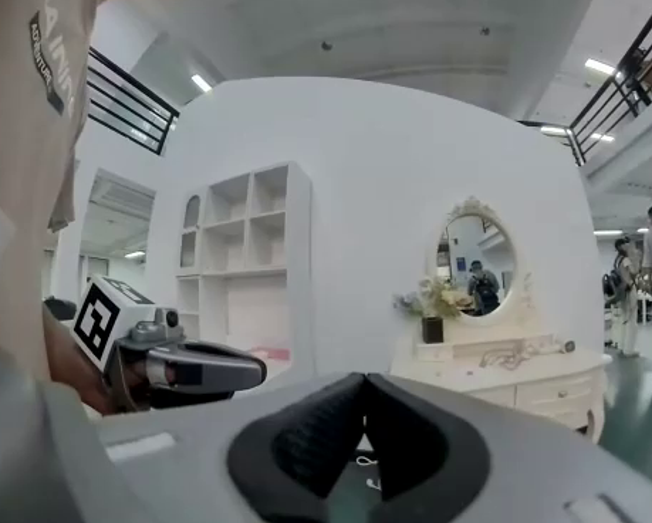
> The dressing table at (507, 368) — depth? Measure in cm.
Roughly 64.2 centimeters.
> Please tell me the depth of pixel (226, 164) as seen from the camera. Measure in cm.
186.2 centimeters.
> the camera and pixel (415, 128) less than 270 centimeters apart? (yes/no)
Yes.
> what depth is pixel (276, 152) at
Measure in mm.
Maybe 1665 millimeters.
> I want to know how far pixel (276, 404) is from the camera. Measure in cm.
7.3 centimeters from the camera.
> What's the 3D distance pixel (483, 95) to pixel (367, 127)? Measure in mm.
roughly 4473 millimeters
